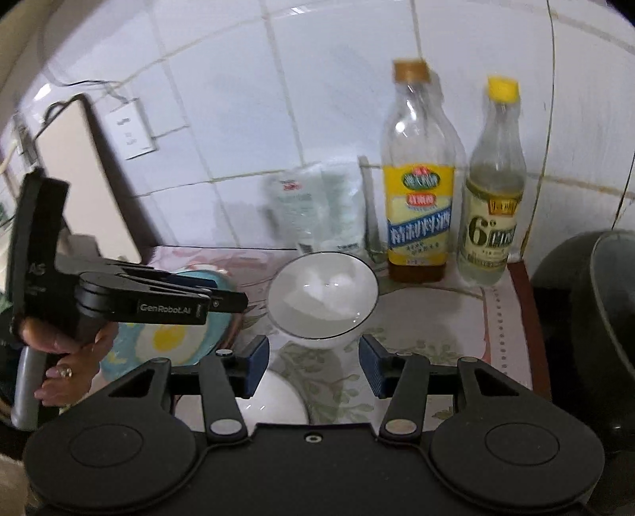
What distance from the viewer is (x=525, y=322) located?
280mm

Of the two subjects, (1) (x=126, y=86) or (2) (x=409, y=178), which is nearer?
(2) (x=409, y=178)

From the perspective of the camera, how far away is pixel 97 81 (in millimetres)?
297

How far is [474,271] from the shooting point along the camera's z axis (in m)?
0.32

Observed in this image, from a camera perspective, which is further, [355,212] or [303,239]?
[303,239]

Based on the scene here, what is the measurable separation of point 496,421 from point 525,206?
1.152 feet

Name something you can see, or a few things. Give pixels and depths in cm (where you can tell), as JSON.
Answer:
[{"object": "board", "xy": [83, 179], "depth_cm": 42.4}, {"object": "blue patterned plate", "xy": [171, 337], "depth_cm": 35.2}, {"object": "dark pot", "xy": [595, 318]}, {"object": "glass", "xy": [373, 222]}, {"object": "white bowl", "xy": [324, 298], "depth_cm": 35.8}, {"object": "white plate", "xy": [274, 401]}]

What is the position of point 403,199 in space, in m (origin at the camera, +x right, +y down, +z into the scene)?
(0.093, -0.078, 0.283)

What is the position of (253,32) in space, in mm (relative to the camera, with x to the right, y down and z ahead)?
(-62, -260, 232)

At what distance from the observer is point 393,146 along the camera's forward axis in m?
0.26

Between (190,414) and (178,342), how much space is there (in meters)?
0.10

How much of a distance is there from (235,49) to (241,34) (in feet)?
0.07

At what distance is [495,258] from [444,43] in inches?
9.49

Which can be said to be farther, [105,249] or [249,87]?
[105,249]

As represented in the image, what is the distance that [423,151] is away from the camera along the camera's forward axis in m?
0.25

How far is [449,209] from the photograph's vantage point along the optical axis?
0.28 meters

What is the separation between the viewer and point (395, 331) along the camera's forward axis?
1.061 feet

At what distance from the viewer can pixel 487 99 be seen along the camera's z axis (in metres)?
0.22
